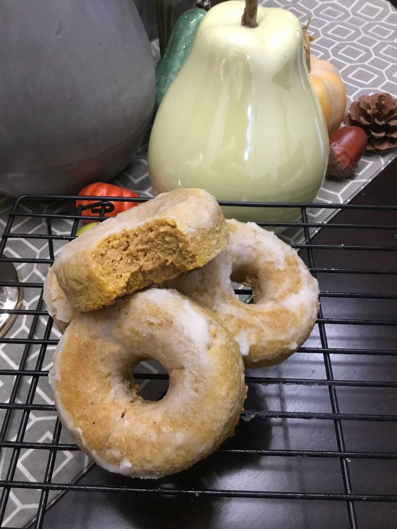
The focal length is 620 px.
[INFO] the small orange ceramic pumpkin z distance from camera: 42.0cm.
